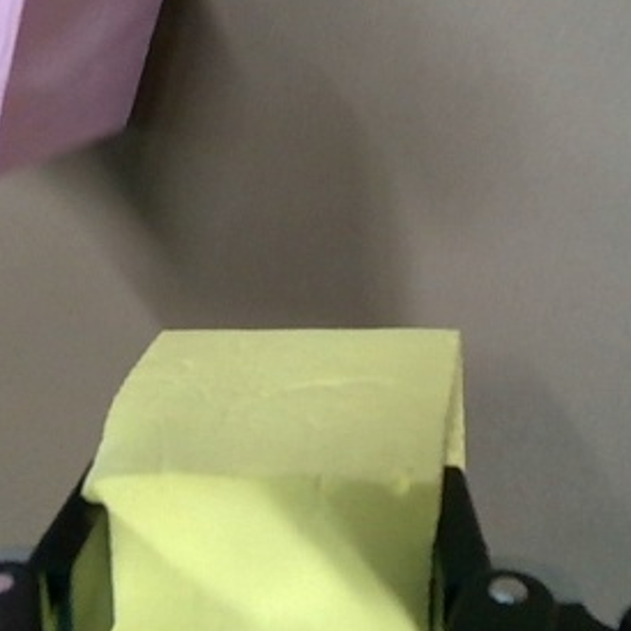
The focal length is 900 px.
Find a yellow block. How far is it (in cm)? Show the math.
Pixel: (265, 477)
Endpoints: (111, 536), (431, 536)
Span in the image = 431 - 111 = 320 px
Physical span ≈ 4.9 cm
Depth = focal length · physical span / span in the image = 900 · 4.9 / 320 = 13.8 cm
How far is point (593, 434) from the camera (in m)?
0.24
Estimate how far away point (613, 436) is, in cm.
23.8
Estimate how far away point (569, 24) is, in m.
0.21
